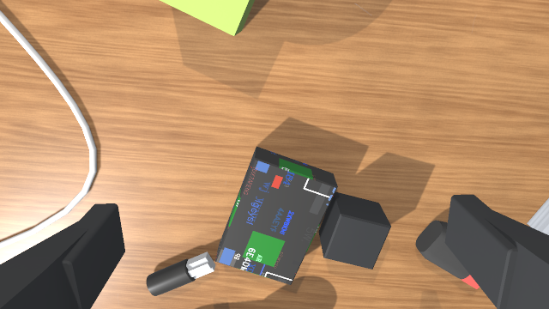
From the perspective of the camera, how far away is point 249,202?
22.8 centimetres

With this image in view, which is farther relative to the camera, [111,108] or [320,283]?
[320,283]

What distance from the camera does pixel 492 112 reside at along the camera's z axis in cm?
23.1

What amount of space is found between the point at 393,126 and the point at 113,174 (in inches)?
6.83

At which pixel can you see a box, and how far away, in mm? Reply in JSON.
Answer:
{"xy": [275, 215], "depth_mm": 231}

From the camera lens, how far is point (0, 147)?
239 mm

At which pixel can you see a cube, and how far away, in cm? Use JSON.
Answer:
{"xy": [353, 231], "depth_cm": 22.4}

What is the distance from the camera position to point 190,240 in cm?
26.2

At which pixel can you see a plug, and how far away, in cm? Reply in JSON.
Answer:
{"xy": [179, 274], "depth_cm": 25.5}

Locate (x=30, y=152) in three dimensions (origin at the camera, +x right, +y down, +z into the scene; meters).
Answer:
(-0.149, -0.001, 0.240)

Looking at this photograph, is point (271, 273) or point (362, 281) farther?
point (362, 281)

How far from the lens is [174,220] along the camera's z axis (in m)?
0.256

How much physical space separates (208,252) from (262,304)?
5.6 cm

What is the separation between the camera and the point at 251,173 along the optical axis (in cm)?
22.2

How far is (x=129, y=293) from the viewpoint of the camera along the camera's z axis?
0.909ft

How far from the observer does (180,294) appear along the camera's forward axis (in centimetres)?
27.7

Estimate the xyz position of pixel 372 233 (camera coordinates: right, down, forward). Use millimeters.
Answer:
(56, 45, 224)

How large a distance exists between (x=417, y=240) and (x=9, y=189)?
0.862ft

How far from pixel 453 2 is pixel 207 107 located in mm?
146

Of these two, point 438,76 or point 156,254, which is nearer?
point 438,76
